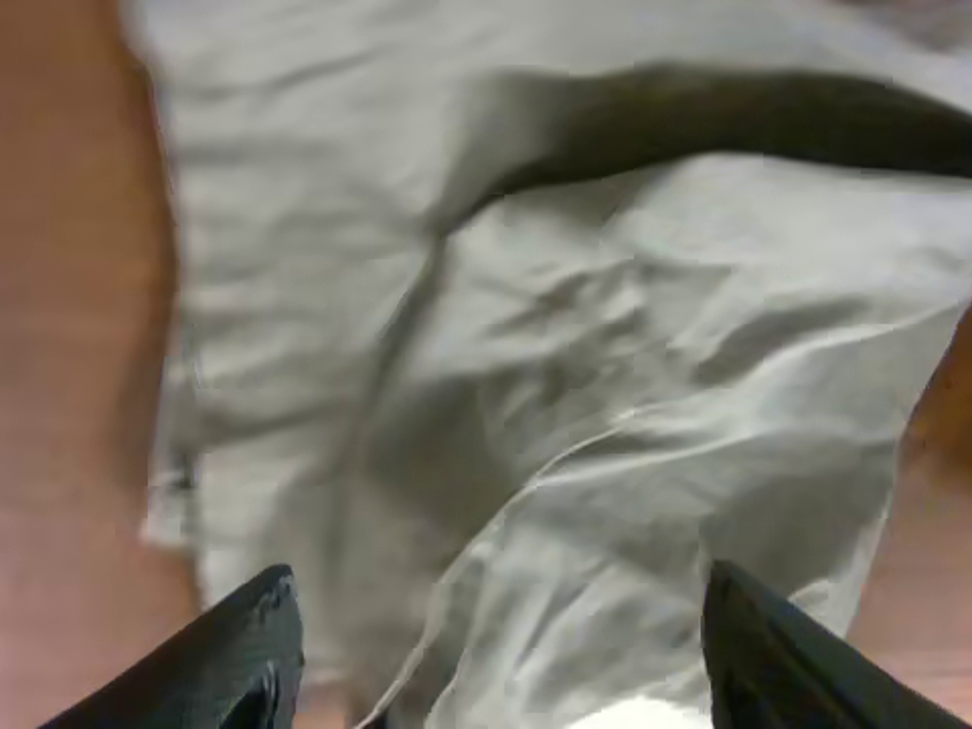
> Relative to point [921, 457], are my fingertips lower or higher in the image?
lower
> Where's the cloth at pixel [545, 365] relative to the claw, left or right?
right
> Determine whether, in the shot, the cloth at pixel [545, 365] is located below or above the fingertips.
above
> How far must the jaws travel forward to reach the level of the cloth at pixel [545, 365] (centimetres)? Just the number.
14.1
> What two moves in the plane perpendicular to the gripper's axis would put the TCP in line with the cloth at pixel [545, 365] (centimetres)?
right 1.5, then down 3.1
